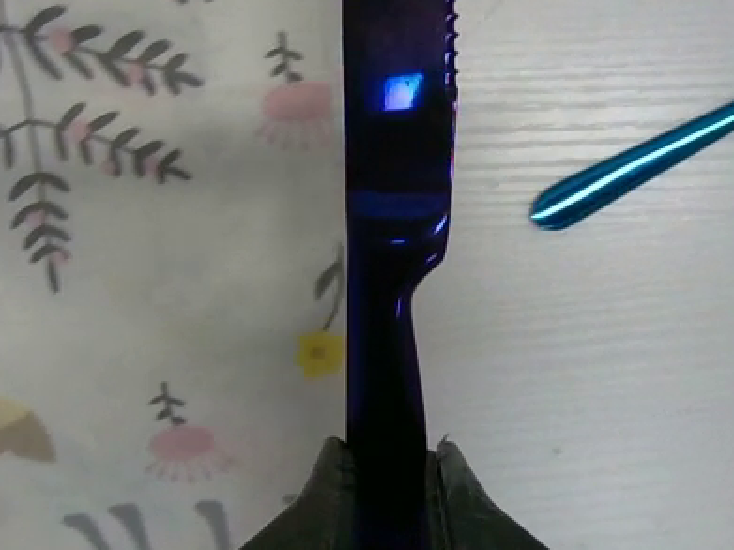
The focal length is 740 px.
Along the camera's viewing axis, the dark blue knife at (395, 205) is 5 in out.
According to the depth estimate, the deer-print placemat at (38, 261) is 8 in from the camera.
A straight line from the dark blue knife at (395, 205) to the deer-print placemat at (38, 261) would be 5 in long.
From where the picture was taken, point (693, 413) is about 8 in away.
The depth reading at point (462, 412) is 8 in.
